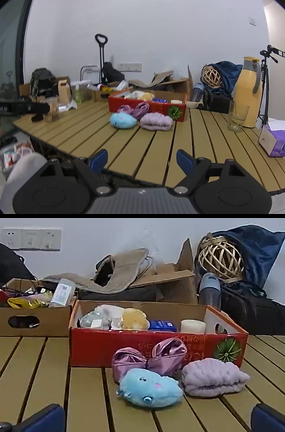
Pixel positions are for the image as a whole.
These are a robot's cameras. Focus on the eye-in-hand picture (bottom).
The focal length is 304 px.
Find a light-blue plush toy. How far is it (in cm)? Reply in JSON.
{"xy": [150, 393], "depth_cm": 40.2}
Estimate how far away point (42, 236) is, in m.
1.131
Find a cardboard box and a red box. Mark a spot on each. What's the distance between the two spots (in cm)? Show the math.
Cardboard box: pixel (26, 319), depth ≈ 62.2 cm
Red box: pixel (90, 349), depth ≈ 50.9 cm
Difference across the image ≈ 18.4 cm
Depth difference = 62.2 − 50.9 = 11.3 cm
Total distance = √(difference across the image² + depth difference²) = √(18.4² + 11.3²) = 21.6 cm
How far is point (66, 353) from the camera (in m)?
0.572
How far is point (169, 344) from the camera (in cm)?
50.4
